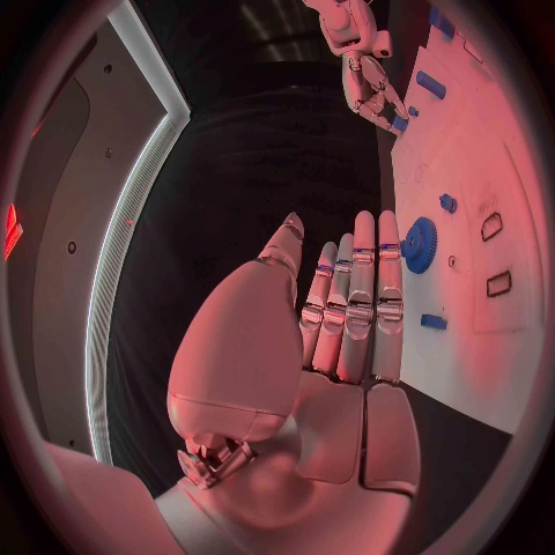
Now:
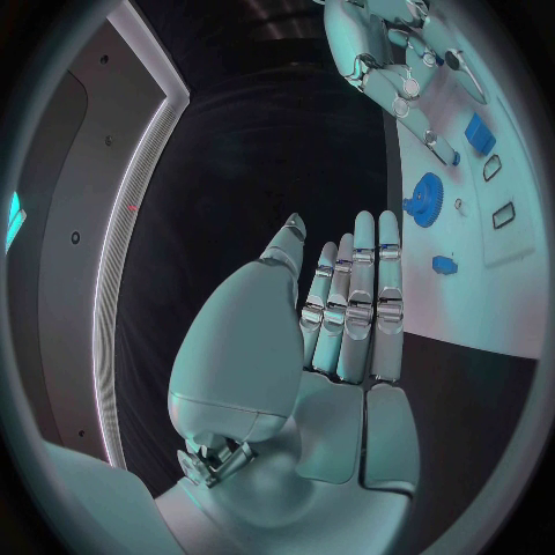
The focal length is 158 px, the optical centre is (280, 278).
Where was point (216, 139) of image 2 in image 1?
[215, 159]
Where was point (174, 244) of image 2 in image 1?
[169, 263]
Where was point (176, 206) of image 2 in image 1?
[172, 224]
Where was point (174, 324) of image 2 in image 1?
[167, 343]
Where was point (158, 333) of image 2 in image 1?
[152, 351]
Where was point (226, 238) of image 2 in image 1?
[220, 262]
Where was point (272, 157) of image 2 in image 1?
[268, 182]
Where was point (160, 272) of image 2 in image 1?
[154, 289]
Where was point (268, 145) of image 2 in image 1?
[265, 169]
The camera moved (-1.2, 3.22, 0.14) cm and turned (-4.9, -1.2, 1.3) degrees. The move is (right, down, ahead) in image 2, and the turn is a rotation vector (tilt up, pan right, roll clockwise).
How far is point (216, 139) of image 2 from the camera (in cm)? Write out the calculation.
Same point in image 1: (215, 159)
Lens distortion: too large to triangulate
Depth ≈ 72.3 cm
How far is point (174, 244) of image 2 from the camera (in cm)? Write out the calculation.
Same point in image 1: (169, 263)
Lens distortion: too large to triangulate
Depth ≈ 70.0 cm
